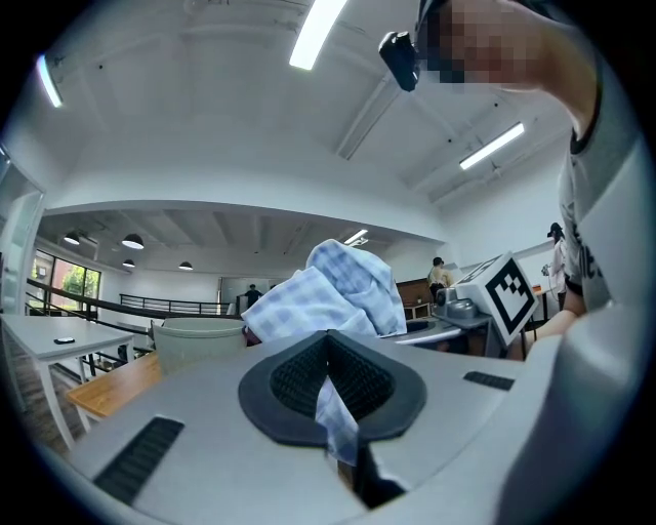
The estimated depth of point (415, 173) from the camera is 273.4 centimeters.
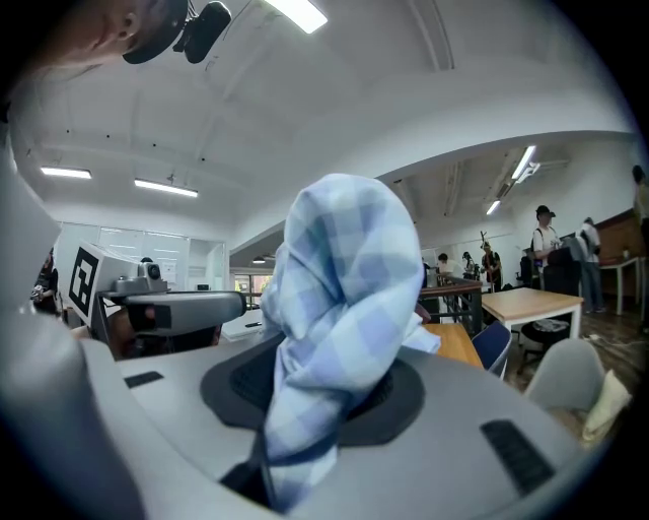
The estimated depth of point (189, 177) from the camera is 261.7 centimeters.
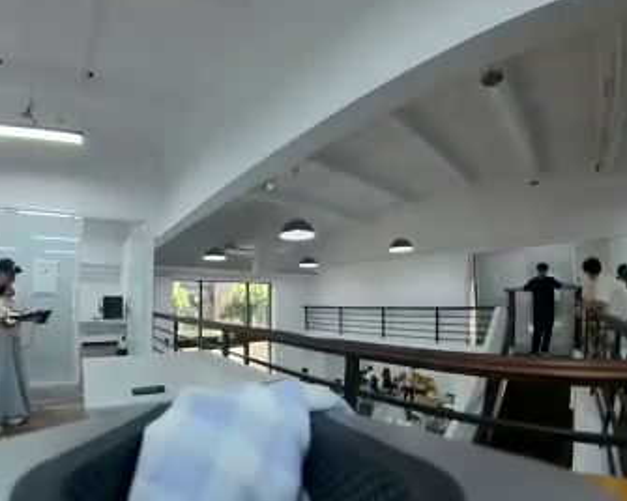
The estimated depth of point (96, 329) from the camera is 438.9 centimeters.
